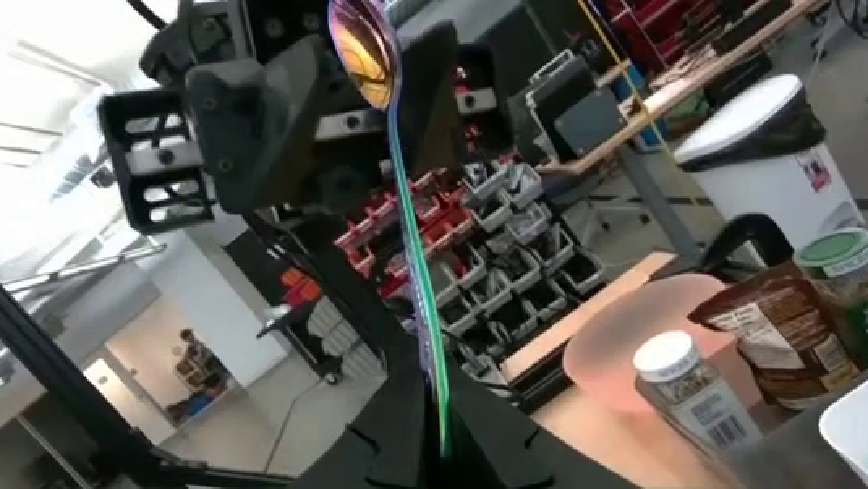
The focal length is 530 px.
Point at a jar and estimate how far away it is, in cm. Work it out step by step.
Pixel: (685, 389)
Opposite edges: (667, 418), (721, 376)
Size in the image = √((721 - 667)² + (418 - 376)²) = 68 px
Physical size ≈ 4.9 cm
Depth = focal length × physical size / size in the image = 530 × 4.9 / 68 = 38.2 cm
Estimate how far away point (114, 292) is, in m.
4.796
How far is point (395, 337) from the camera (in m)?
0.638
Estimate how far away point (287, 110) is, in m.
0.185
